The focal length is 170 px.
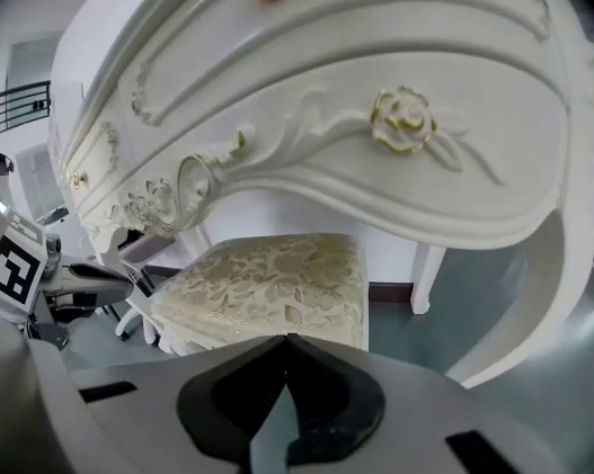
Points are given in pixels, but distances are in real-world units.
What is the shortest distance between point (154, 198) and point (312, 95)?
0.178 m

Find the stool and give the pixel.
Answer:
[269, 283]

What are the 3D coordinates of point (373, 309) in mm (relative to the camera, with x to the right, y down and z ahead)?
(306, 279, 610)

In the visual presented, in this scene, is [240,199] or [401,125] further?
[240,199]

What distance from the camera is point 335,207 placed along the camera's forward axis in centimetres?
9.8

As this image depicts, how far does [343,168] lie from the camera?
8.4 cm

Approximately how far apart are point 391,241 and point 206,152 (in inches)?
22.48

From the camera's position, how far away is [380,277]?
604 mm

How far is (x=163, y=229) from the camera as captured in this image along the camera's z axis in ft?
0.552

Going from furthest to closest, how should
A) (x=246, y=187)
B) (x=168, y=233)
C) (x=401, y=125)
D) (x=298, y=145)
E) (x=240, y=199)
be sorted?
(x=240, y=199) > (x=168, y=233) > (x=246, y=187) > (x=298, y=145) > (x=401, y=125)

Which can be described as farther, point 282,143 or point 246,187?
point 246,187

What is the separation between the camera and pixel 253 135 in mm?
91

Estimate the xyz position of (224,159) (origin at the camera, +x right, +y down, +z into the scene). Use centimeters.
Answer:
(-4.7, -5.3, 10.4)

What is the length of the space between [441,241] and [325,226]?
499 millimetres

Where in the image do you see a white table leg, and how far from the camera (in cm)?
[427,278], 44.8 cm

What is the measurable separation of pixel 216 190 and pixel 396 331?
66.8 cm

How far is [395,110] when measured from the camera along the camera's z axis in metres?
0.061

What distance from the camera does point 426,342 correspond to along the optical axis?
428 millimetres

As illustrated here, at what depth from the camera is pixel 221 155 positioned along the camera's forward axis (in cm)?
10.4
